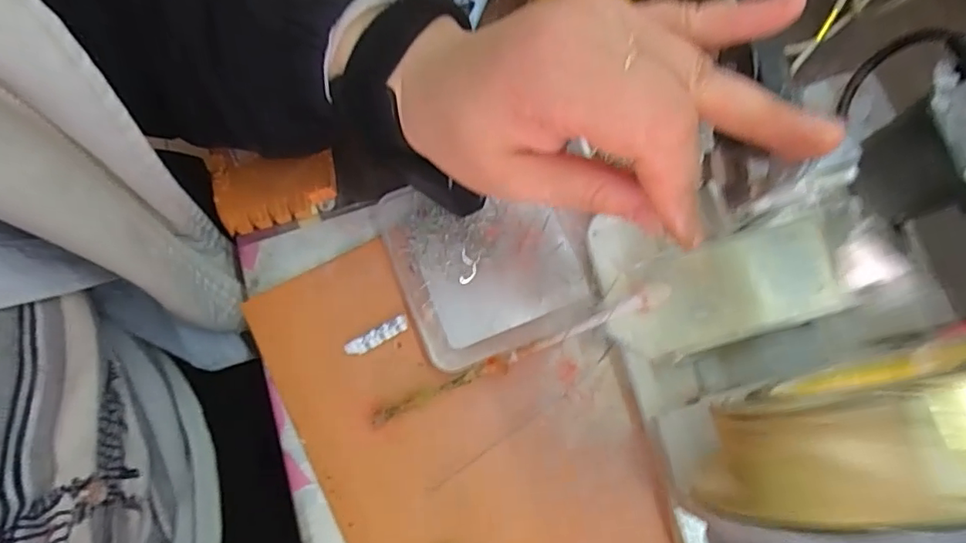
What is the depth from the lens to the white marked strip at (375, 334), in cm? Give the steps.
Opposite edges: (346, 353), (407, 319)
True size parallel to the image plane ≈ 3.9 cm
Apparent size = √((407 - 346)² + (353 - 319)²) = 70 px
Focal length ≈ 550 px
Distance from the camera = focal length × true size / apparent size = 550 × 3.9 / 70 = 30.6 cm
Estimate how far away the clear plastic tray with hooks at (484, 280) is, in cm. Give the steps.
Opposite edges: (377, 227), (584, 227)
True size parallel to the image plane ≈ 11.6 cm
Apparent size = 584 - 377 = 207 px
Distance from the camera = focal length × true size / apparent size = 550 × 11.6 / 207 = 30.8 cm
